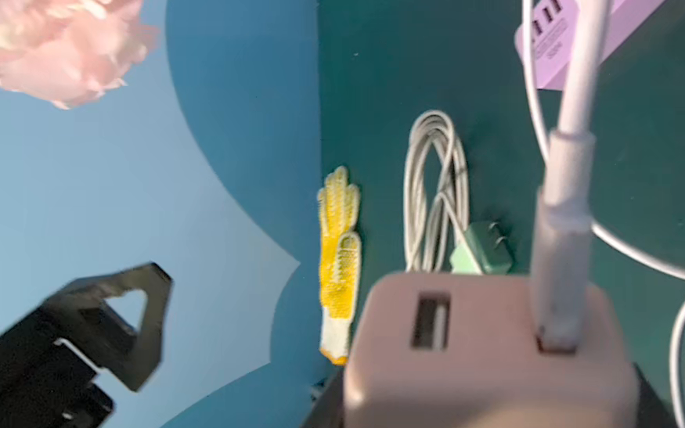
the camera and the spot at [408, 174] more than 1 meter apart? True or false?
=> false
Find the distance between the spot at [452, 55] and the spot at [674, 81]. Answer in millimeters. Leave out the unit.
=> 237
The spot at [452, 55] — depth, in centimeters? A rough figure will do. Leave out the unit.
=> 47
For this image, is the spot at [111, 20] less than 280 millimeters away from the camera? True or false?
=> true
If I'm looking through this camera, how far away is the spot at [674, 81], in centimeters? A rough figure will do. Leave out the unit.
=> 26
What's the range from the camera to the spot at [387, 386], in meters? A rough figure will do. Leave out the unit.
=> 0.07
